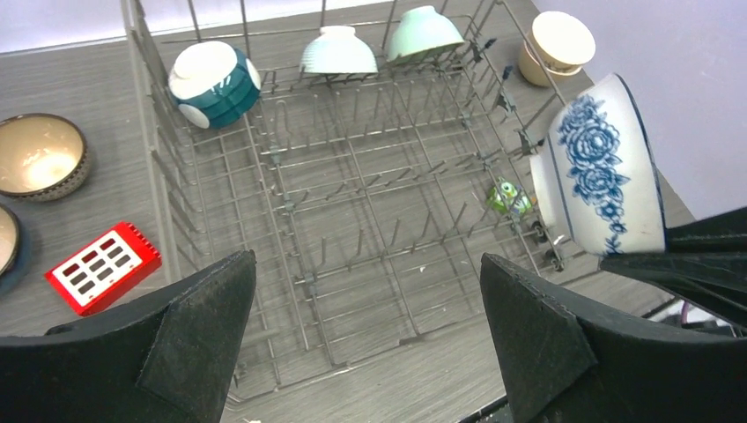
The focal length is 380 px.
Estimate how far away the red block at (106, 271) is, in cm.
43.7
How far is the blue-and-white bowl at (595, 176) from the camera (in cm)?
21.7
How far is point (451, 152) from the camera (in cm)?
62.7
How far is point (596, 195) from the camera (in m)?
0.203
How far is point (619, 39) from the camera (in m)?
0.711
